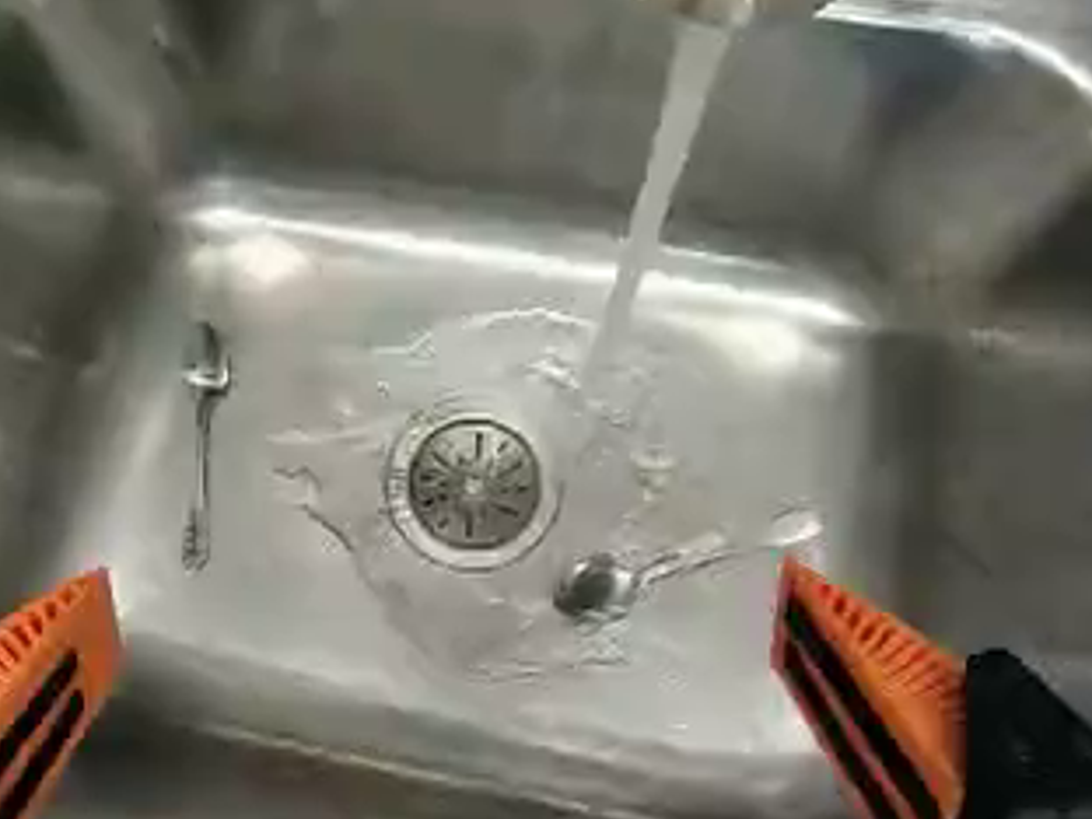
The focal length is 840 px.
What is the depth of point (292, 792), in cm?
41.5
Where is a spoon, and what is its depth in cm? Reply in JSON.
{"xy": [208, 369], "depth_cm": 55.8}
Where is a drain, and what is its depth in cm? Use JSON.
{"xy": [470, 502], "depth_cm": 54.7}
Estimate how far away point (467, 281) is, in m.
0.565
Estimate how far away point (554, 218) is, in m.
0.543
